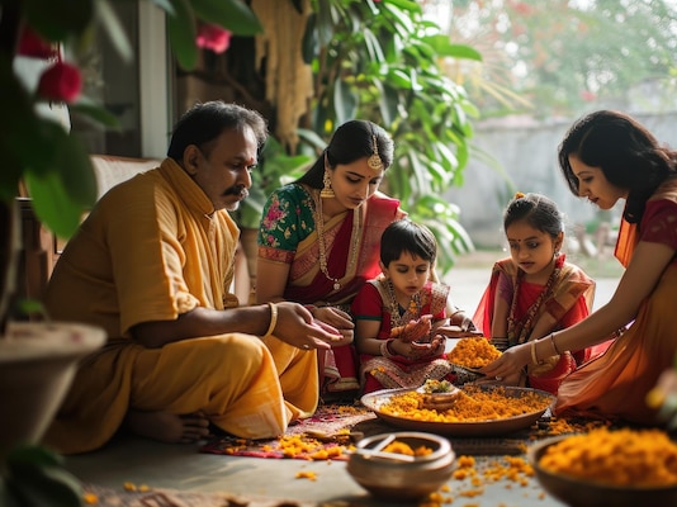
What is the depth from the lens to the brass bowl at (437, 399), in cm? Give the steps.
Opposite edges: (420, 400), (460, 395)
True span across the view ≈ 15.5 cm
Span in pixels = √((460 - 420)² + (400 - 395)²) = 40 px
Focal length ≈ 810 px
Distance from the camera = focal length · true span / span in pixels = 810 · 15.5 / 40 = 313.9 cm
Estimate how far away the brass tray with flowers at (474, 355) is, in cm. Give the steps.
Opposite edges: (446, 355), (501, 355)
True span across the view ≈ 22.8 cm
Span in pixels = 501 - 446 = 55 px
Distance from the camera = focal length · true span / span in pixels = 810 · 22.8 / 55 = 335.8 cm
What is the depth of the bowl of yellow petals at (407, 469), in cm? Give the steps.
Opposite edges: (345, 465), (456, 465)
True span across the view ≈ 30.9 cm
Span in pixels = 456 - 345 = 111 px
Distance from the camera = focal length · true span / span in pixels = 810 · 30.9 / 111 = 225.5 cm
